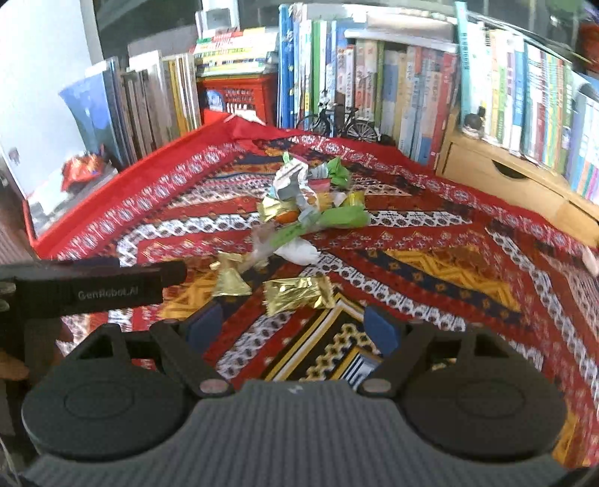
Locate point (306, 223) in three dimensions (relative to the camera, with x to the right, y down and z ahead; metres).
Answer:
(0.010, -0.018, 0.314)

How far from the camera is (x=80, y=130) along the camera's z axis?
1.605 ft

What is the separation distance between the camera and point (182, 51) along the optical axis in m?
0.66

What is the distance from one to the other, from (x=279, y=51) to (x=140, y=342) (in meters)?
0.57

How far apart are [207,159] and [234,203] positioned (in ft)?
0.48

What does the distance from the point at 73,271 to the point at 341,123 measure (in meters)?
0.53

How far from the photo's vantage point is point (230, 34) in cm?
49.3

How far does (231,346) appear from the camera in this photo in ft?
0.85

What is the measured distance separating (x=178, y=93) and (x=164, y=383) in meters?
0.68

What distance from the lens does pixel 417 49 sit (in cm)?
36.0

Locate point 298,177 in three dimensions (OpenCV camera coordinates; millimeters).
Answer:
(2, -83, 372)

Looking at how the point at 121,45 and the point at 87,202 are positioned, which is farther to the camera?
the point at 121,45

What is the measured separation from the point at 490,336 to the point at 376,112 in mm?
514

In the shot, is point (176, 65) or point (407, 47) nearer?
point (407, 47)

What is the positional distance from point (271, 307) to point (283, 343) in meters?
0.04

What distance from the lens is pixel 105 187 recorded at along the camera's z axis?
41.3cm

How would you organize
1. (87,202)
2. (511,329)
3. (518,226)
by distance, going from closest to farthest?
(511,329) → (518,226) → (87,202)

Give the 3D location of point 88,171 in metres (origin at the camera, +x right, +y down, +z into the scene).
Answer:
(-0.398, -0.128, 0.410)

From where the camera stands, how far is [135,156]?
0.51 meters

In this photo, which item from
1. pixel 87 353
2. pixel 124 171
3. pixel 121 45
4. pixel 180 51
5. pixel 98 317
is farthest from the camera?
pixel 180 51

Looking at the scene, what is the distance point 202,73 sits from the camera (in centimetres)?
57.7

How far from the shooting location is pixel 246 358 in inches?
9.78

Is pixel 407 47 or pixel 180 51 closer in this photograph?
pixel 407 47
